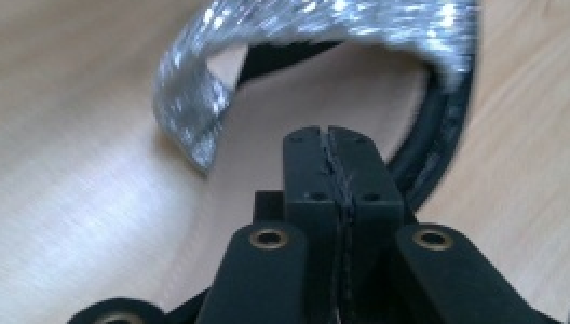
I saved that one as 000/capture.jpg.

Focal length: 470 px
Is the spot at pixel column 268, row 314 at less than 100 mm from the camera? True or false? true
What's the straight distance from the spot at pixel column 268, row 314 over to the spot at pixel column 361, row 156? approximately 50 mm
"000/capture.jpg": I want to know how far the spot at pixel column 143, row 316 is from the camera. approximately 63 mm
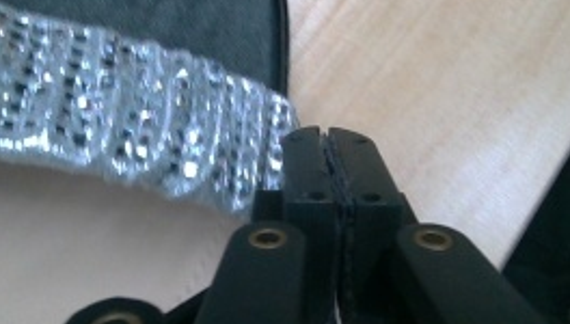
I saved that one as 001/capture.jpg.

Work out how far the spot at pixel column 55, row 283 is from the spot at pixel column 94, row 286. approximately 9 mm
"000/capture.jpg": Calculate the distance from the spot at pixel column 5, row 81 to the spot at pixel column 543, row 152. approximately 229 mm
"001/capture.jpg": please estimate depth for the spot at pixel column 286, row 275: approximately 68 mm
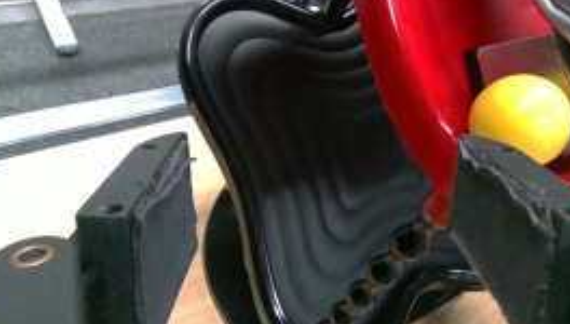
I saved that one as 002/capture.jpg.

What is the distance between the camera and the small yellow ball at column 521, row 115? approximately 143 mm
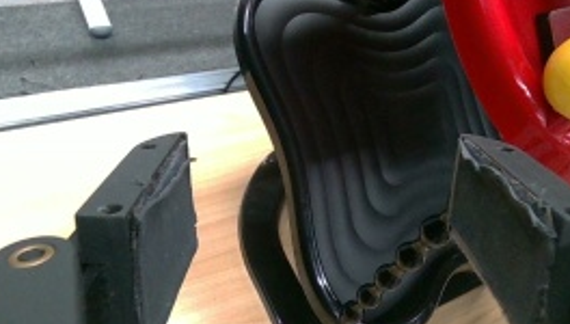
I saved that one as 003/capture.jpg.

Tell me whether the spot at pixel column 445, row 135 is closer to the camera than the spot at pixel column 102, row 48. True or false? true
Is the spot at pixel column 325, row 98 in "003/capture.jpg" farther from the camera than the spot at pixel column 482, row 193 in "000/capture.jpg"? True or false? true
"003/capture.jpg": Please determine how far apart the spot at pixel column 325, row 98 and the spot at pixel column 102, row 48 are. approximately 1308 mm
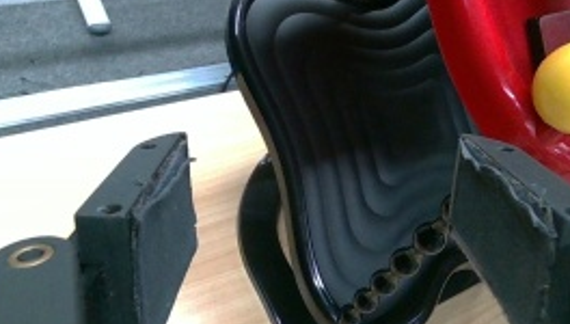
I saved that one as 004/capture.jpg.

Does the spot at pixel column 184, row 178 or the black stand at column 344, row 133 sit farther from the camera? the black stand at column 344, row 133
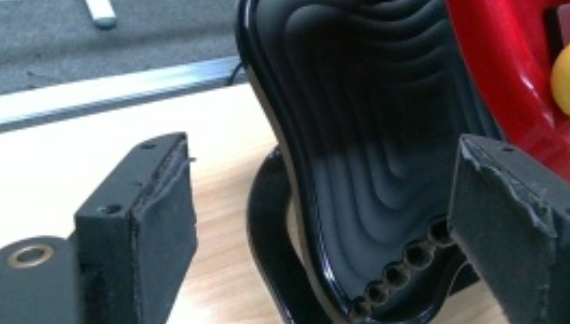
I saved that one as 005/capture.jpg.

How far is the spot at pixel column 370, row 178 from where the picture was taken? approximately 371 mm
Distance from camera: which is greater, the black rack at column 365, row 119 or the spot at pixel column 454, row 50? the spot at pixel column 454, row 50
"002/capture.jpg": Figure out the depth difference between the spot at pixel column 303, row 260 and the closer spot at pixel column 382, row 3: approximately 175 mm
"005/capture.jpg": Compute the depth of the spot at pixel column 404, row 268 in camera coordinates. approximately 264 mm
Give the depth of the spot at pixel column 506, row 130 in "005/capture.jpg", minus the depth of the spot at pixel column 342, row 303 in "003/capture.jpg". -156 mm
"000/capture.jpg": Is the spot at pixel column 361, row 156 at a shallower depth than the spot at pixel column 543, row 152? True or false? true
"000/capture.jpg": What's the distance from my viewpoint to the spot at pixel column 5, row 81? approximately 166 mm
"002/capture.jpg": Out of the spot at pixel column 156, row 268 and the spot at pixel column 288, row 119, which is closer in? the spot at pixel column 156, row 268
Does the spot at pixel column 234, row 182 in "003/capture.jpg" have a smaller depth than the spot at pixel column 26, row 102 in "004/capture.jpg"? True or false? true
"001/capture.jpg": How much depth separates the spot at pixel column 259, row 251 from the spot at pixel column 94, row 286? approximately 44 mm
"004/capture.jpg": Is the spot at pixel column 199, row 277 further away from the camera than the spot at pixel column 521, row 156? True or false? true
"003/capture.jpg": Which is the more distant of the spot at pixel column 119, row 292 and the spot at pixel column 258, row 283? the spot at pixel column 258, row 283
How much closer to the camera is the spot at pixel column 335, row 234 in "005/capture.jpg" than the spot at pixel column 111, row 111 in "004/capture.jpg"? 985 mm
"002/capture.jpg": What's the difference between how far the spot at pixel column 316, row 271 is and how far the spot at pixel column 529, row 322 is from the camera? approximately 271 mm
